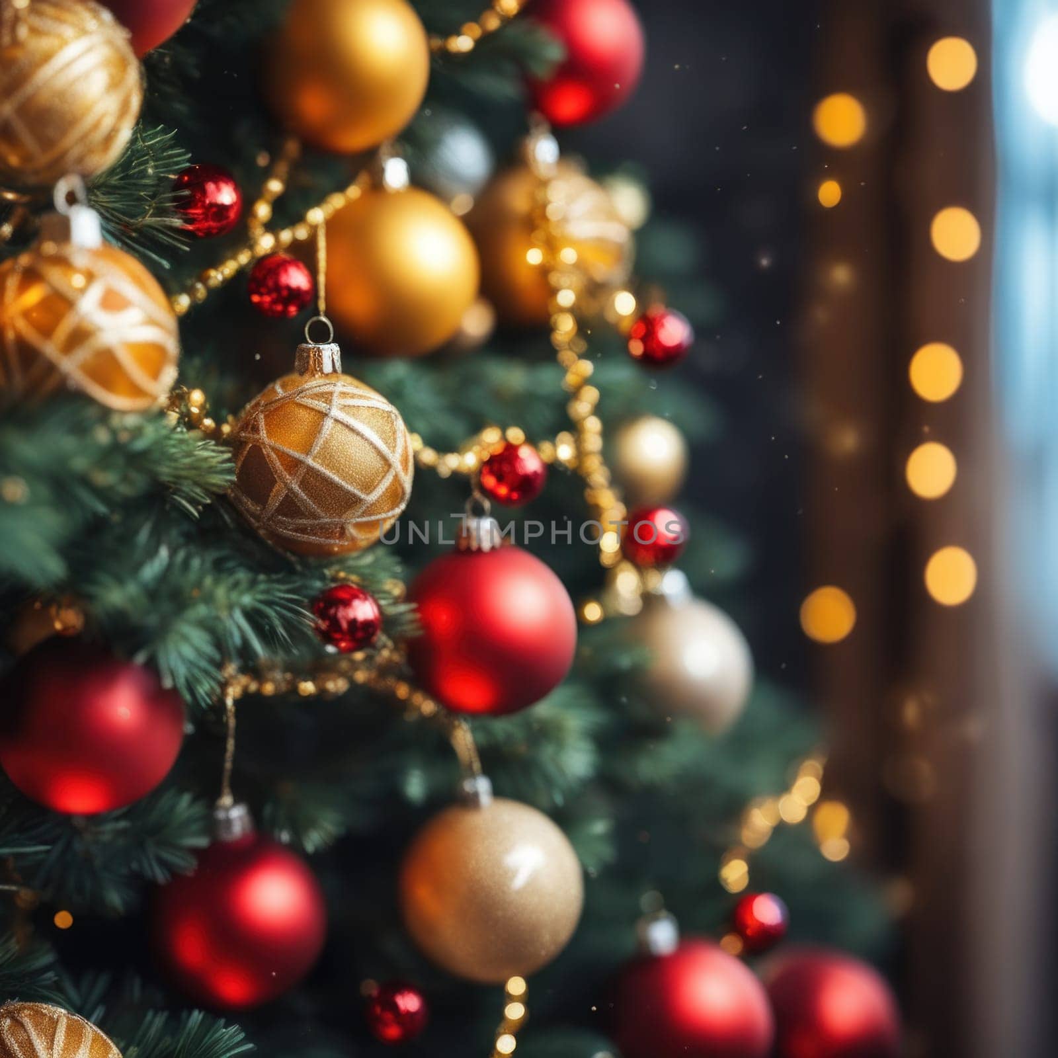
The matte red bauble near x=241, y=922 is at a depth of 56.6 cm.
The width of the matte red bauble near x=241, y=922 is 6.2 cm.
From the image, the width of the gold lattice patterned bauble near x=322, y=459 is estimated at 5.7 cm.
